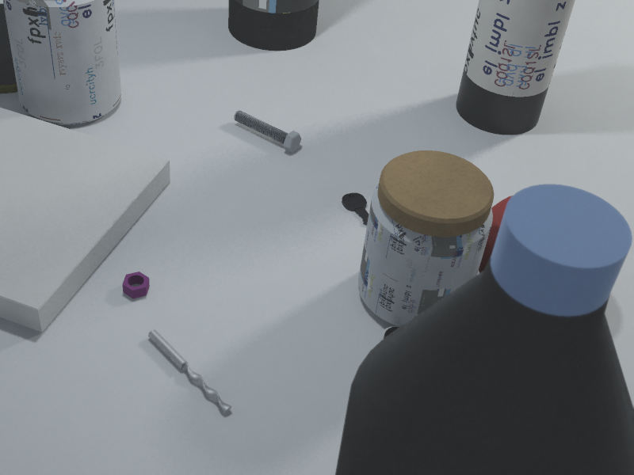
Prompt: At what distance from the camera does the key at (356, 205) appear, in m? Format: JSON
Response: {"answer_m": 0.691}

Prompt: At what distance from the camera does the jar at (423, 233) appear, in m? Format: JSON
Response: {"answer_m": 0.543}

Prompt: At what distance from the camera does the spot at (169, 449) appear, in m? Format: JSON
Response: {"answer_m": 0.518}

Prompt: At what distance from the camera does the bolt at (270, 131) appear, in m? Format: JSON
Response: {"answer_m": 0.742}

Prompt: At what distance from the camera does the spot at (30, 6) appear, in m? Format: JSON
Response: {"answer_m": 0.665}

Prompt: At what distance from the camera does the spot at (20, 185) appear, in m? Format: JSON
Response: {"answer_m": 0.646}

